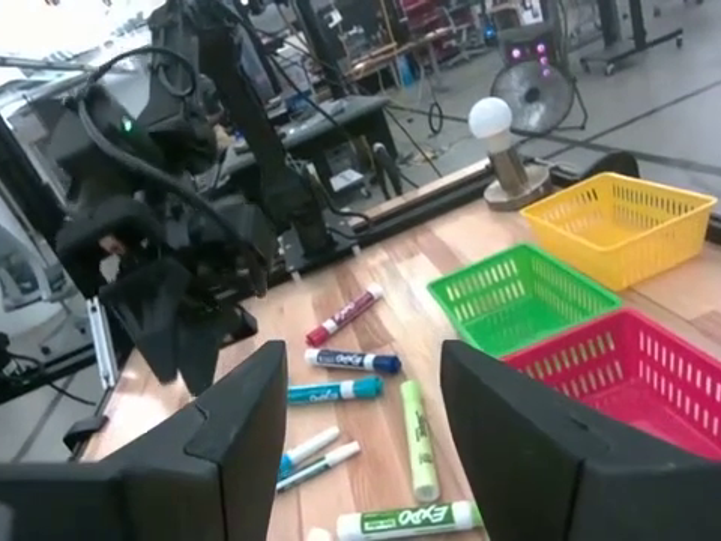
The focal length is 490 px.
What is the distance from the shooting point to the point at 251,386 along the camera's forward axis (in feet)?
0.261

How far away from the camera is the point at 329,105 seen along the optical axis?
1.398 meters

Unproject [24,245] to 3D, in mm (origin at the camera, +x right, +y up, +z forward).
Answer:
(-2242, 166, 3046)

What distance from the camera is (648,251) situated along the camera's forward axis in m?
0.462

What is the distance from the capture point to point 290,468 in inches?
16.75

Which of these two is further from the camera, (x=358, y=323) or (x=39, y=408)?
(x=39, y=408)

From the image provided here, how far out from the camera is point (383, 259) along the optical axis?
29.17 inches

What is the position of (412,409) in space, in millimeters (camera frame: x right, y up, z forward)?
(43, -118, 419)

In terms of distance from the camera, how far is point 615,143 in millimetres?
3048

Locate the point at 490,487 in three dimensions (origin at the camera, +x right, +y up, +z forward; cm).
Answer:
(2.2, -3.7, 8.5)

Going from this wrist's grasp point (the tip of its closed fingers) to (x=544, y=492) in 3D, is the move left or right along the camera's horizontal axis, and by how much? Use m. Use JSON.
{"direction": "right", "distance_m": 0.024}

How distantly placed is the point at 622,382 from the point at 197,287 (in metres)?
0.332

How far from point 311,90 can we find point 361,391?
1.340 metres

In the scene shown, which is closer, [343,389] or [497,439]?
[497,439]

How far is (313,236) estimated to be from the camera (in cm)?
79.4

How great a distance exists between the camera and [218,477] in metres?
0.057

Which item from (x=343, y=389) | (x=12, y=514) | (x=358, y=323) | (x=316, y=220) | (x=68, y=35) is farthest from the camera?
(x=68, y=35)

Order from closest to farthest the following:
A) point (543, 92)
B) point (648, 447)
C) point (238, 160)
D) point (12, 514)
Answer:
point (12, 514) → point (648, 447) → point (238, 160) → point (543, 92)

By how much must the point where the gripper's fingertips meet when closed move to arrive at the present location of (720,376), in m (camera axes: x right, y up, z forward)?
(0.209, -0.043, 0.193)

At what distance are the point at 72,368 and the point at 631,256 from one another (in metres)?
0.834

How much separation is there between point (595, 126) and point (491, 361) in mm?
3670

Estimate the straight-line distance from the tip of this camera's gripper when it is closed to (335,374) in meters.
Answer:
0.428

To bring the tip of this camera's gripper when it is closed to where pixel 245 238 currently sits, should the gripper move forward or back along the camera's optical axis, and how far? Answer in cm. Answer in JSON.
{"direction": "forward", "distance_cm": 25.3}

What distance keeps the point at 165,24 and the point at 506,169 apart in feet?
1.608

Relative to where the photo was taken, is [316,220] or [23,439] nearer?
[316,220]

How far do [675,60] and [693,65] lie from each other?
0.235 metres

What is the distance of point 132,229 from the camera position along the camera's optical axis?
0.305 metres
